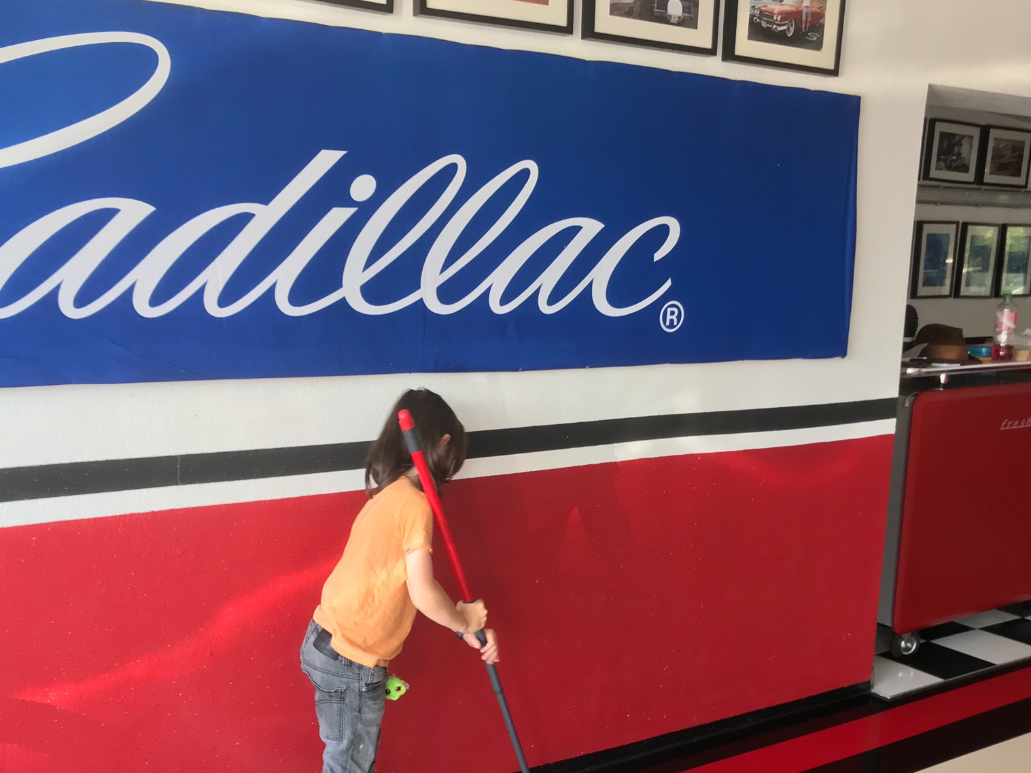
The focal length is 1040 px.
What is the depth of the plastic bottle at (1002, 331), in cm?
405.9
